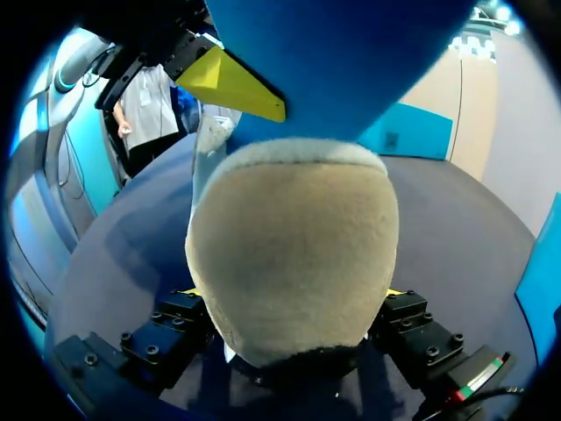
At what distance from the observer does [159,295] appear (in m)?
0.122

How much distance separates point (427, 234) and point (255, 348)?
0.214m

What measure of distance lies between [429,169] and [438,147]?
0.507 feet

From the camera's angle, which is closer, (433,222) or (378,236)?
(378,236)

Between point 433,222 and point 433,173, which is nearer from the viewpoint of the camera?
point 433,222

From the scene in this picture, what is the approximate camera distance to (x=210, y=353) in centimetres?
9.1

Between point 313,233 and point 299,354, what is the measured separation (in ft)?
0.162

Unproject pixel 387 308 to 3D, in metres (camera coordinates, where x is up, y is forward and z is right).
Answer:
(-0.042, 0.068, 0.042)

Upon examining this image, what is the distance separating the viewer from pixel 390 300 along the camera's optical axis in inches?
2.86

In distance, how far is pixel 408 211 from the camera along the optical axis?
0.213m

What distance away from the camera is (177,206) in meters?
0.235

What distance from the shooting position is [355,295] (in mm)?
55

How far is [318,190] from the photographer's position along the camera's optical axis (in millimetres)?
48

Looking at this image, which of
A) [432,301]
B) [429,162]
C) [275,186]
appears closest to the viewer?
[275,186]

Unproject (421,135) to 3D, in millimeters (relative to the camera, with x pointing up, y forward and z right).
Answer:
(214, 372, 343)

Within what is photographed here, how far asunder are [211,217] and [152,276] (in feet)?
0.515

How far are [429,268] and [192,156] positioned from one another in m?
0.547

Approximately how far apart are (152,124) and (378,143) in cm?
122.6

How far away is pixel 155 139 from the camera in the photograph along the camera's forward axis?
882mm

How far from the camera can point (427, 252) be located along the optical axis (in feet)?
0.512

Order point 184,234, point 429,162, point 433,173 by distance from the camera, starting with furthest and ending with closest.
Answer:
1. point 429,162
2. point 433,173
3. point 184,234

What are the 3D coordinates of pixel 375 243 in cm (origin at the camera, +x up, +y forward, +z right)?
(-0.9, 5.3, 2.6)

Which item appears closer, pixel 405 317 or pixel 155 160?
pixel 405 317
